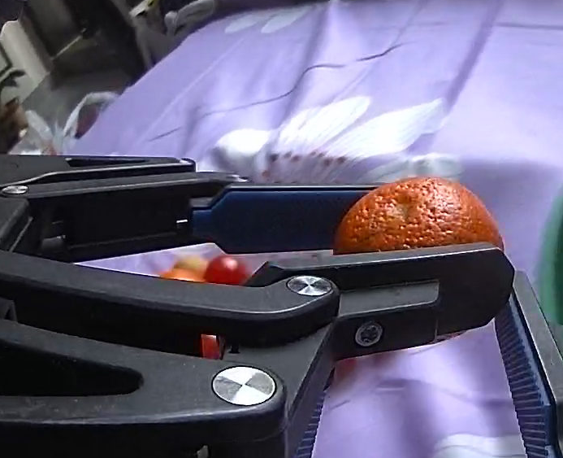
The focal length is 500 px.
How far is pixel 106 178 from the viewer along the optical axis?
125 millimetres

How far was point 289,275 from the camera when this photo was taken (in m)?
0.080

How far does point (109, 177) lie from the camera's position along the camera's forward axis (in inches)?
5.12

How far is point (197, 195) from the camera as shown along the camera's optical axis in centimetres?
13.0

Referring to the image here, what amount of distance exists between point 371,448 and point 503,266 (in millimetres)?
148

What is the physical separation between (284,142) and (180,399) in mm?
328

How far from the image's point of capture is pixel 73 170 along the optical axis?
0.126 meters

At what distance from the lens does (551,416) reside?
0.214 ft

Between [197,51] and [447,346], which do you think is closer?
[447,346]

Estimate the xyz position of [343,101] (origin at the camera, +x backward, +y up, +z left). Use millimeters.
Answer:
(-400, 104, -49)

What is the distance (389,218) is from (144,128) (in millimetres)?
496

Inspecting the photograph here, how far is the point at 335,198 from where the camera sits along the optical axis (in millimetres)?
130

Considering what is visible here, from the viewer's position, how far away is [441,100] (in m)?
0.335

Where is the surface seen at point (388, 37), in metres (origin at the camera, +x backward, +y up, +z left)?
(-0.471, 0.193, -0.104)

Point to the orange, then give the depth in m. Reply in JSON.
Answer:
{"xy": [421, 220], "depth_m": 0.102}

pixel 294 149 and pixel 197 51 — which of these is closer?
pixel 294 149

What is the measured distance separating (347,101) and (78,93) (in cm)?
197.7

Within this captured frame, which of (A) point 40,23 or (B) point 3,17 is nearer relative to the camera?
(B) point 3,17
